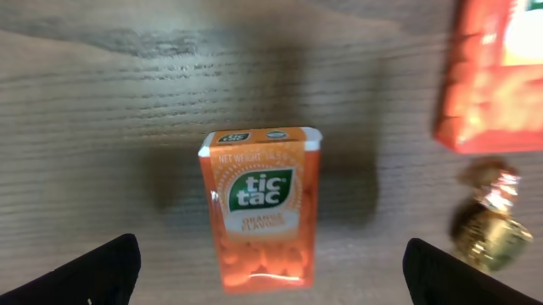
lens-to-orange mint box seen at (262, 207) distance = 0.091 m
lens-to-wooden table seen at (102, 127) distance = 0.095 m
lens-to-spot at (302, 185) distance = 0.089 m
lens-to-gold-wrapped candy seen at (488, 215) distance = 0.105 m
